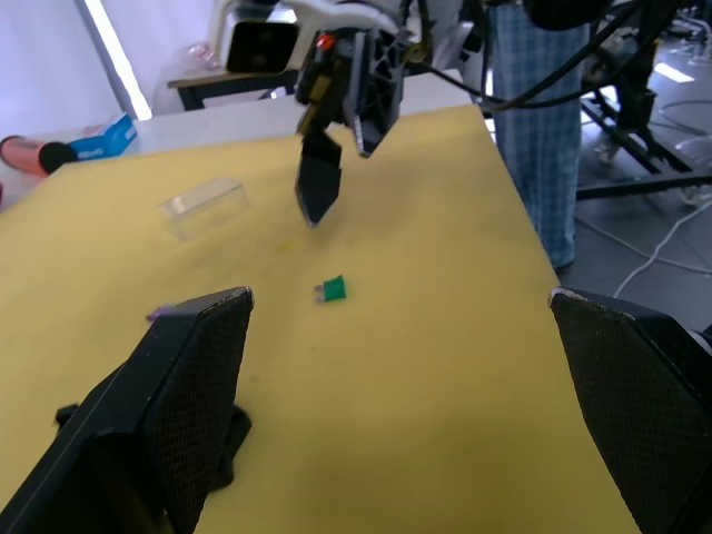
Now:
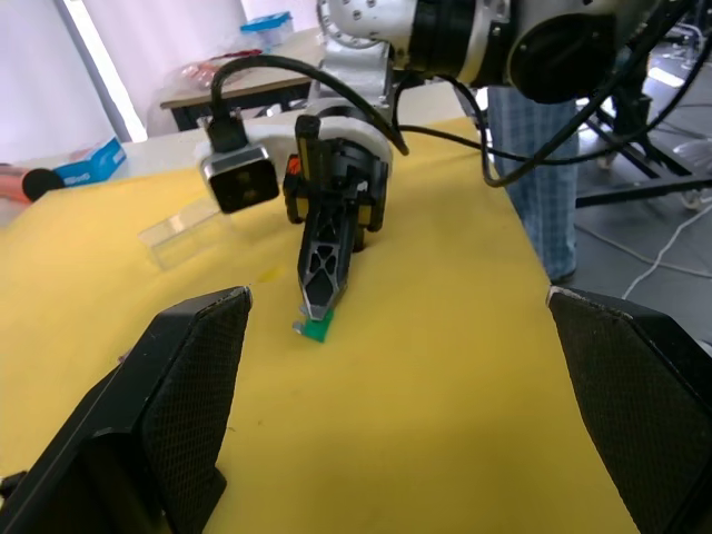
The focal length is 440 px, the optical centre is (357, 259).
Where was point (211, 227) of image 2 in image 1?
[228, 202]
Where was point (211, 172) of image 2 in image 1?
moved
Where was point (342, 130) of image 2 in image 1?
moved
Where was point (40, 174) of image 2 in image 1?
[55, 147]
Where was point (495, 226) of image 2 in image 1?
[498, 208]
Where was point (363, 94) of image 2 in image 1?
moved
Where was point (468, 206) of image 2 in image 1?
[473, 189]
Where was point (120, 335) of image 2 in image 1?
[144, 299]
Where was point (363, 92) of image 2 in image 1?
moved
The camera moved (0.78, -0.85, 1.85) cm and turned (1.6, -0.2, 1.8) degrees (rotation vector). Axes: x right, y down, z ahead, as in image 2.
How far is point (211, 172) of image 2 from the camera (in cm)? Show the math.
Match in image 1: it moved, so can't triangulate
Depth by eye ≈ 25.8 cm
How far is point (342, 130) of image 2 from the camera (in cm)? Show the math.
Match in image 1: it moved, so can't triangulate
Depth by eye ≈ 25.8 cm
